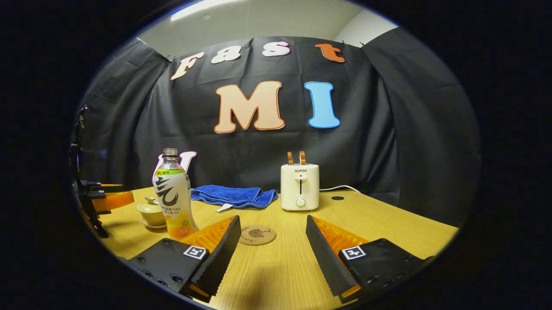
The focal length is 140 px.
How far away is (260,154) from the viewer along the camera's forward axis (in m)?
0.730

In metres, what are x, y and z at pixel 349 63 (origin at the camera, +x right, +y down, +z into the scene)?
(0.519, -0.777, 0.661)

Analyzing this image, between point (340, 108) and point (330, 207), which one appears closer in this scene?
point (330, 207)

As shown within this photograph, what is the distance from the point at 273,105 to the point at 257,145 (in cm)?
26.6

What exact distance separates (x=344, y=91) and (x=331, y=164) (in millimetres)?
504

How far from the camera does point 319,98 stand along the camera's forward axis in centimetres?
68.3

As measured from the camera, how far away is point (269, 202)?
1.842 feet

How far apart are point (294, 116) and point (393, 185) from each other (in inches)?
29.93

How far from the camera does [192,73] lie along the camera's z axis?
74.2 centimetres

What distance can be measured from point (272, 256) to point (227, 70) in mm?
1092

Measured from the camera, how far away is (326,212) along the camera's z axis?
1.355 feet

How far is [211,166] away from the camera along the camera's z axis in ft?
2.422

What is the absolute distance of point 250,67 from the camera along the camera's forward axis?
72.7cm

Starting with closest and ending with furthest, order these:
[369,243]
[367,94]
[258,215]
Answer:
[369,243]
[258,215]
[367,94]

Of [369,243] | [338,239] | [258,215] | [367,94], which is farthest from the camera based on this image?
[367,94]

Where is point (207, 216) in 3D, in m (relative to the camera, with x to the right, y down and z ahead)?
(-0.218, 0.208, 0.361)

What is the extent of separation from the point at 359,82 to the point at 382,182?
0.720m

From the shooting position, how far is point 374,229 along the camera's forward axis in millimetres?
238

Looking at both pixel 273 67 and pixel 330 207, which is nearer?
pixel 330 207

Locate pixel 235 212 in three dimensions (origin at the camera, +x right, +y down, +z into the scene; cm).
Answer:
(-14.1, 21.1, 43.1)

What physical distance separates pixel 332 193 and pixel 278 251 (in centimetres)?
48.2

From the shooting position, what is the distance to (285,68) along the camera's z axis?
711 millimetres

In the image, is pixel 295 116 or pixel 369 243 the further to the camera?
pixel 295 116
